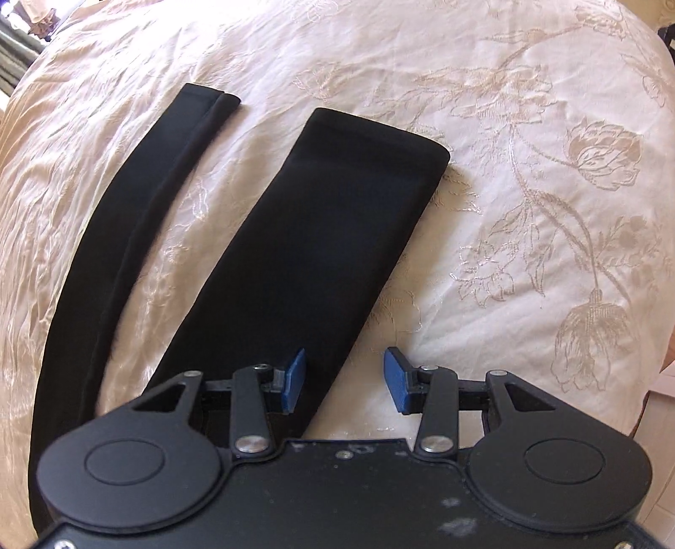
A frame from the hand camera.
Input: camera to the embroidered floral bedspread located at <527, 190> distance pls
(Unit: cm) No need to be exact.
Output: 15 centimeters
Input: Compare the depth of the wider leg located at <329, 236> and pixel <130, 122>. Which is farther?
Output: pixel <130, 122>
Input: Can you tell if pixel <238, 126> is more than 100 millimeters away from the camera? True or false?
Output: true
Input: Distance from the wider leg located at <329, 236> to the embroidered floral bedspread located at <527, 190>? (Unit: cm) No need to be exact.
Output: 12 centimeters
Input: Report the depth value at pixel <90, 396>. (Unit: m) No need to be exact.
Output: 0.20 meters
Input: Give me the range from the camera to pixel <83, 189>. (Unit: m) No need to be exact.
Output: 0.27 meters
